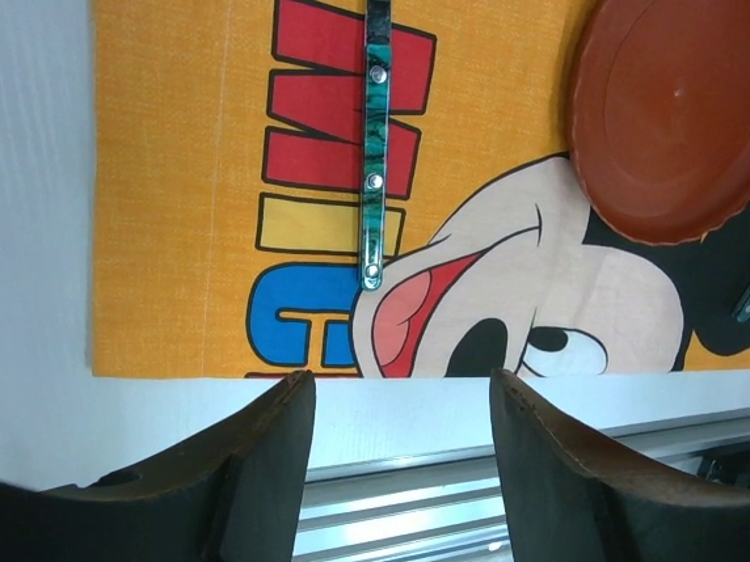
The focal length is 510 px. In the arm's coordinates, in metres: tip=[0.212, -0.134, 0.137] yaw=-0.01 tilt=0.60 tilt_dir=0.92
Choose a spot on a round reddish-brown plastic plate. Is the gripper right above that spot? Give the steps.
Round reddish-brown plastic plate: pixel (689, 105)
Where the gripper would land: (309, 266)
Gap right in the picture ≈ 0.226 m
Gap up in the picture ≈ 0.072 m
Picture right, in the arm's axes = (cos(yaw), sin(yaw)) = (cos(-0.01), sin(-0.01)) = (1.000, -0.010)
Picture up, in the arm's axes = (-sin(yaw), cos(yaw)) = (0.010, 1.000)
Move = gap right × picture right + gap up × picture up = 0.226 × (1.000, -0.010) + 0.072 × (0.010, 1.000) = (0.227, 0.070) m
New position = tip + move = (0.212, -0.134) + (0.227, 0.070) = (0.439, -0.064) m
Length of the move = √(0.227² + 0.070²) = 0.238 m
Lined up (within 0.02 m)? 0.238 ≥ 0.02, so no
